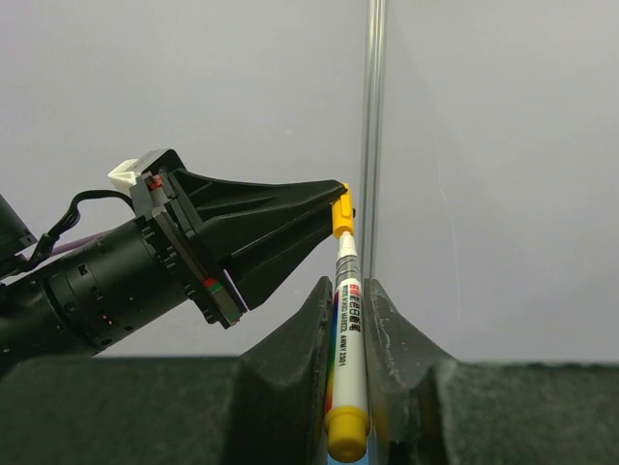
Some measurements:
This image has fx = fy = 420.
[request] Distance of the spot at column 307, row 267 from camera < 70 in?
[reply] yes
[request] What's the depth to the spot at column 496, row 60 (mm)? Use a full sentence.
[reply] The z-distance from the camera to the spot at column 496, row 60 is 694 mm.
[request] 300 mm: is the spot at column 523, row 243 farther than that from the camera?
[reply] yes
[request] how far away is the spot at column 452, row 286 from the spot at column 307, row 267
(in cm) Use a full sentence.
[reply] The distance from the spot at column 307, row 267 to the spot at column 452, row 286 is 28.9 cm.
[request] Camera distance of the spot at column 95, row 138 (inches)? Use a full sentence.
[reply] The distance between the lens and the spot at column 95, row 138 is 25.4 in.
